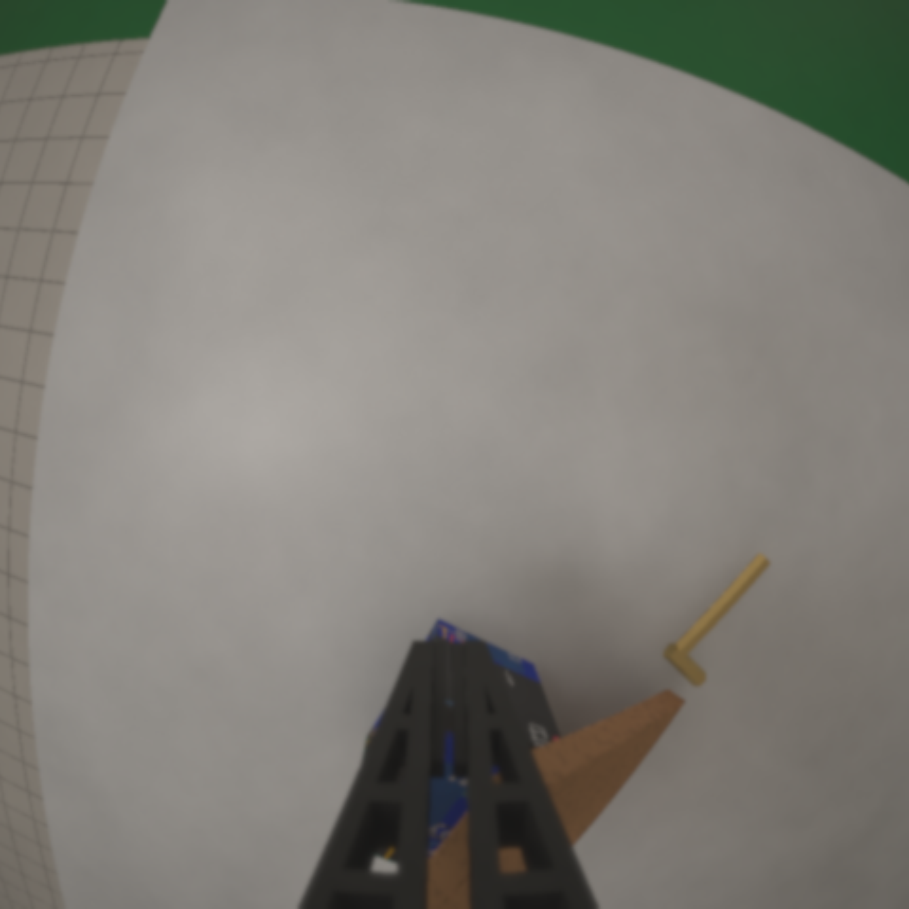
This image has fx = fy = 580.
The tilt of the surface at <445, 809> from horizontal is 0 degrees.
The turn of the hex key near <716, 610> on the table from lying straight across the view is 46 degrees.
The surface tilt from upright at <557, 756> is 0 degrees.
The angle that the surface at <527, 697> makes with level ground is 90 degrees.
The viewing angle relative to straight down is 5 degrees.
